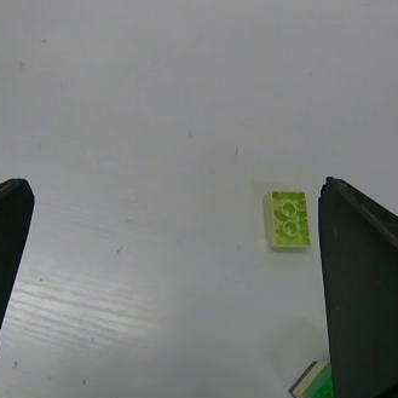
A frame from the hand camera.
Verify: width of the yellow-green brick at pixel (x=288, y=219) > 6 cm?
no

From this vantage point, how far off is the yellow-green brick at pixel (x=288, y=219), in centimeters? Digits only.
39.5

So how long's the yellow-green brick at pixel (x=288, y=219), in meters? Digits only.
0.052

